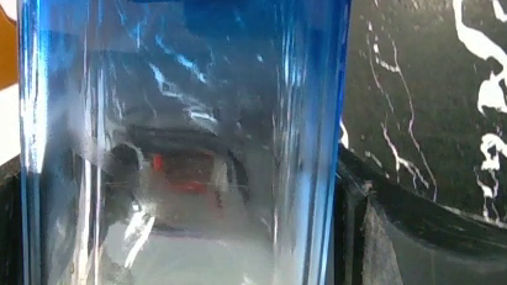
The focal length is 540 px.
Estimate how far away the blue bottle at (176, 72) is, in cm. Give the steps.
Actual size ≈ 5.6 cm
Endpoints: (22, 72), (342, 72)
Size in pixels = 342 − 22 = 320 px
Distance = focal length × actual size ÷ size in pixels = 540 × 5.6 ÷ 320 = 9.4 cm
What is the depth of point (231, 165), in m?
0.096
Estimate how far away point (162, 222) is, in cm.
9.7
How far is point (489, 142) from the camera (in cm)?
27.1
